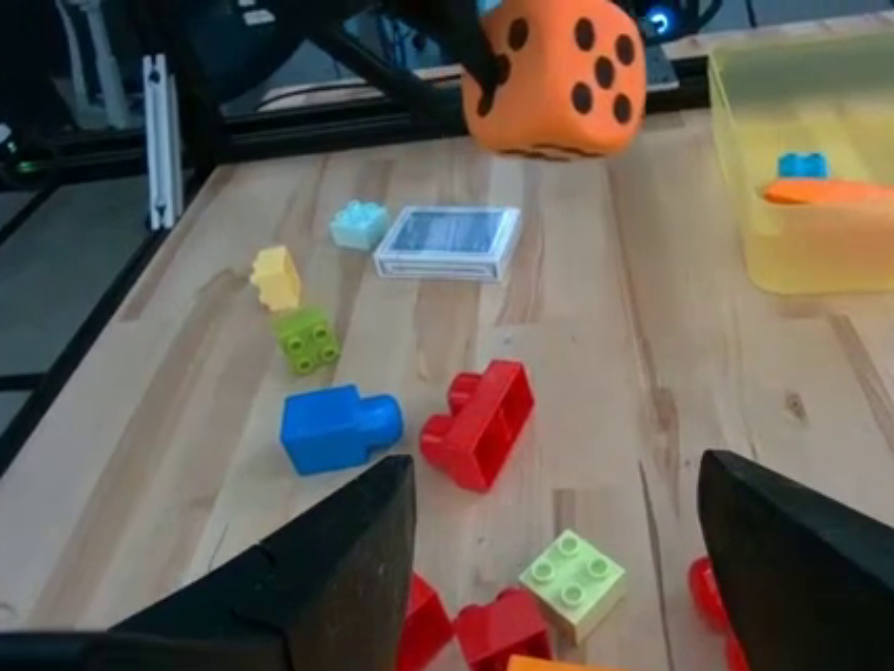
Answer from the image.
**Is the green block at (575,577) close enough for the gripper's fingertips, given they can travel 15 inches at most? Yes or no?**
Yes.

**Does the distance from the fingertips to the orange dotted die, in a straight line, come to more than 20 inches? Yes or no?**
No.

